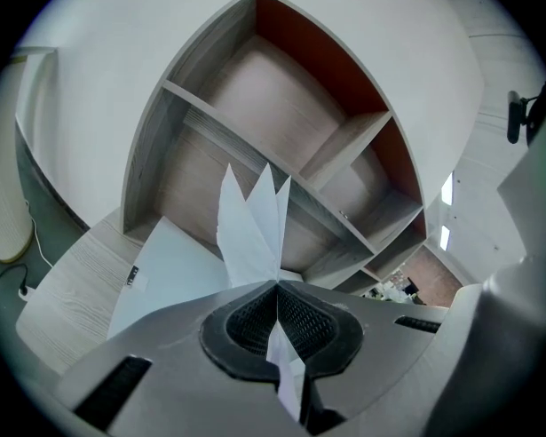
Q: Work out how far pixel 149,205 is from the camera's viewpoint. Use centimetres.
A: Estimated at 30.1 centimetres.
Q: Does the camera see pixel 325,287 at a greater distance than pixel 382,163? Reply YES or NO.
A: YES
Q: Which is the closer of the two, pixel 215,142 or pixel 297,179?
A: Going with pixel 297,179.
